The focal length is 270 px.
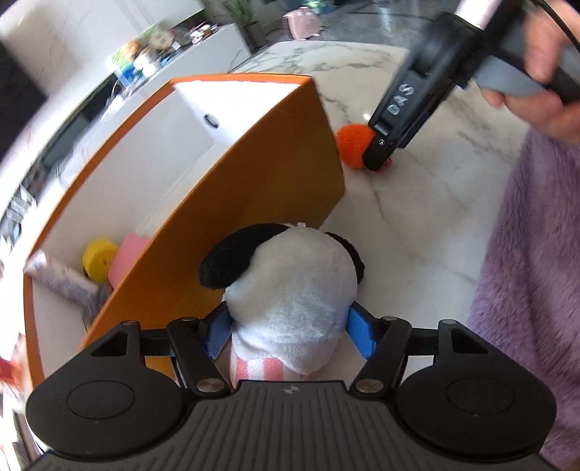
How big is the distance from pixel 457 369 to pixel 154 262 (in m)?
0.14

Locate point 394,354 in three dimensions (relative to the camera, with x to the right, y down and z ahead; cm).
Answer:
(3.2, 3.2, 7.8)

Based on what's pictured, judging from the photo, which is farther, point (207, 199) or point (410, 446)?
point (207, 199)

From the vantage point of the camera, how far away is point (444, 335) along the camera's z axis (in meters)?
0.08

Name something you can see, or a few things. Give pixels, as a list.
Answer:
- orange box (253, 163)
- counter (416, 217)
- plush dog (290, 283)

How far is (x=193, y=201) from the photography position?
131 millimetres

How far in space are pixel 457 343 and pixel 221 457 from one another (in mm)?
86

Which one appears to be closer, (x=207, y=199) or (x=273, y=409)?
(x=273, y=409)

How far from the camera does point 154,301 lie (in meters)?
0.14

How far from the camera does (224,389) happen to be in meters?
0.06

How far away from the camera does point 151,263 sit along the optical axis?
0.13 meters

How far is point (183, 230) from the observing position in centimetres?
13.5

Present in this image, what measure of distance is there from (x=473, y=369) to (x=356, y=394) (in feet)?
0.12

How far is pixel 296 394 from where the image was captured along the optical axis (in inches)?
2.37

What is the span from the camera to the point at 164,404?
2.04 inches

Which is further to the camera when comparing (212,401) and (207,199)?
(207,199)

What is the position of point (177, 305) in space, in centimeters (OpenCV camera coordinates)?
(-7.1, 3.1, 15.4)
